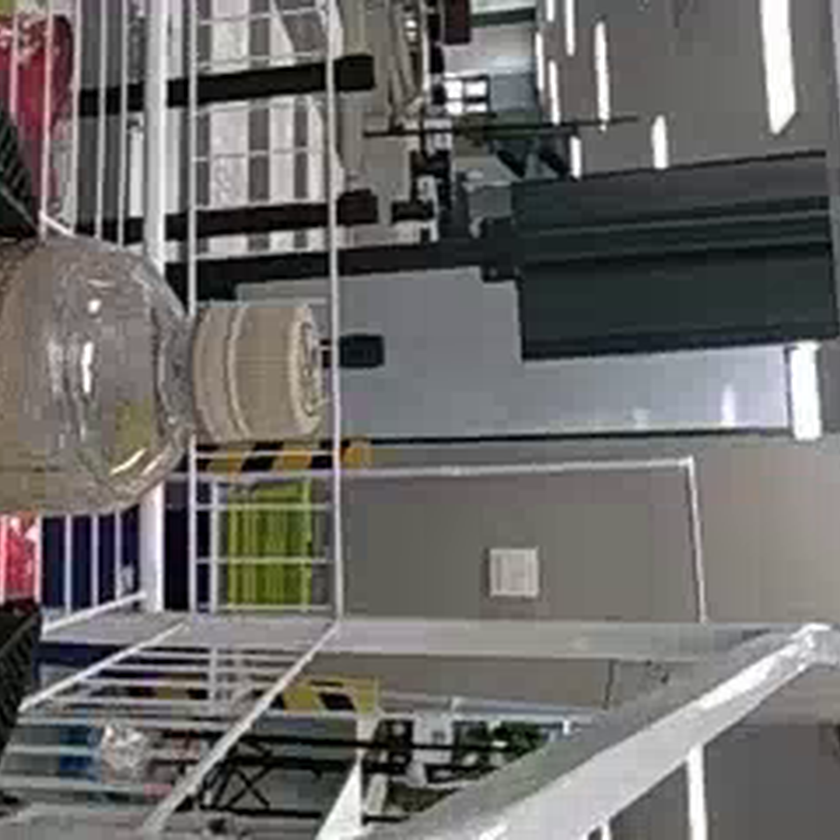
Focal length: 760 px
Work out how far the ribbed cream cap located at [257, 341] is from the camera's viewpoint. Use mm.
153 mm
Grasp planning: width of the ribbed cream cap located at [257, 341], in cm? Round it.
3 cm
